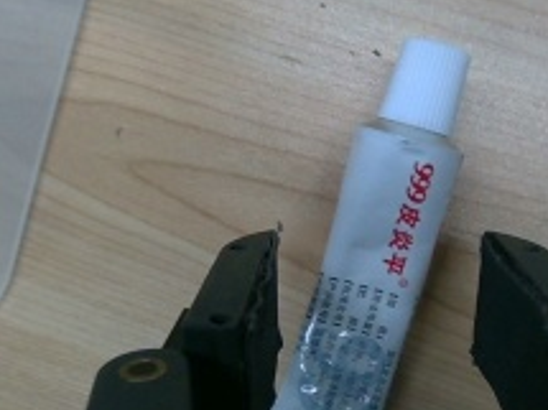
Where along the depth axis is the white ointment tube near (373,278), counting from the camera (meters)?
0.102 m
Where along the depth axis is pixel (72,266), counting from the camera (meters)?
0.138 m
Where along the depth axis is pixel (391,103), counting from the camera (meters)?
0.106 m
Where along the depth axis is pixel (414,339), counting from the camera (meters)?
0.122 m
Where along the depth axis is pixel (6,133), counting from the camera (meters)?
0.139 m
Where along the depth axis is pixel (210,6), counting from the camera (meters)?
0.127 m
